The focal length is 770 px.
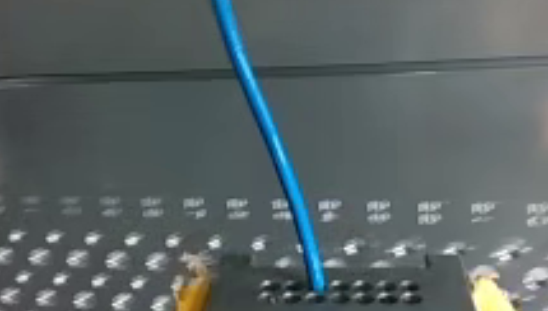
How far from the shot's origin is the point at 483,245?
28.3cm

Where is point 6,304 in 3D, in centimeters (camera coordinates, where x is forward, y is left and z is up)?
(37.0, 12.6, -7.1)

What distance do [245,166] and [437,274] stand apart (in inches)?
7.42

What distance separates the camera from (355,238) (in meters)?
0.30

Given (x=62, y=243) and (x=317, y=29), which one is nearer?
(x=317, y=29)

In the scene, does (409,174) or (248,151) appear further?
(248,151)

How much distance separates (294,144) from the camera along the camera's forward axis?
302mm

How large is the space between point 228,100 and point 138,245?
0.08 meters

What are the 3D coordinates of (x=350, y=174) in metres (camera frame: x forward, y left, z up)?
(0.296, -0.030, -0.007)

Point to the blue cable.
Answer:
(248, 95)

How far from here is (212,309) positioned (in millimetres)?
122

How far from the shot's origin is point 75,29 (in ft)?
1.07

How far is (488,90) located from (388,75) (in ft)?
0.12

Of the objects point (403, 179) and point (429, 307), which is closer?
point (429, 307)

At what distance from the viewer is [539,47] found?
0.860ft

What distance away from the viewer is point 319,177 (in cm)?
30.1

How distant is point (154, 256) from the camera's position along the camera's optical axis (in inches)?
13.24

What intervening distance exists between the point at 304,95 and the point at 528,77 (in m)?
0.08
